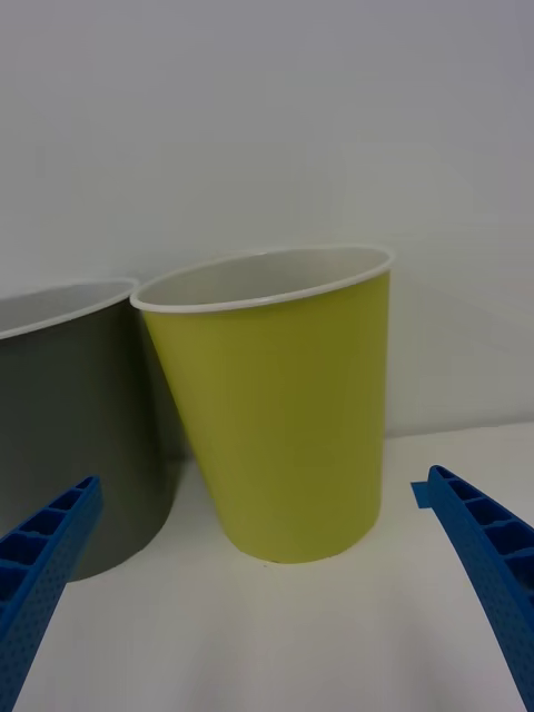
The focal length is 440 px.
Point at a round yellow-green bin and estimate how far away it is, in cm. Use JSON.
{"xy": [280, 389], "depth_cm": 28.8}
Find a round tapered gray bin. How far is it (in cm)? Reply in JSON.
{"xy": [75, 382], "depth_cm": 31.5}
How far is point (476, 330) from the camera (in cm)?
45.7
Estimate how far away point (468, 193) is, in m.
0.41
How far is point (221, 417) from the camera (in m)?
0.31
